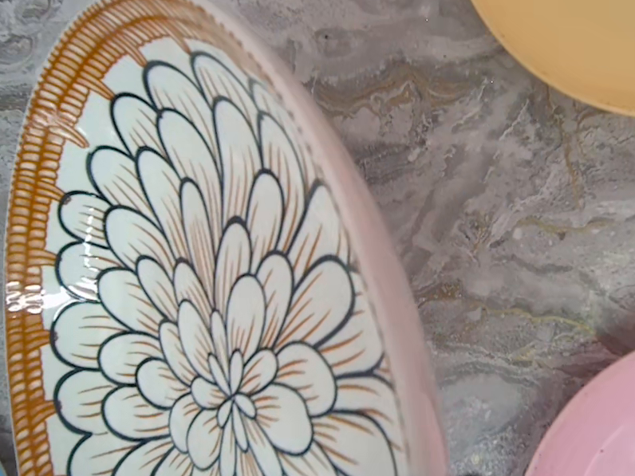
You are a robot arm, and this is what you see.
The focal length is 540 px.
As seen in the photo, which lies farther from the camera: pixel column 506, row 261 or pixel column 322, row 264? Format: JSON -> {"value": "pixel column 506, row 261"}
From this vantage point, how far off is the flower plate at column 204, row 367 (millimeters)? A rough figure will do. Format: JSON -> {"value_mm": 184}
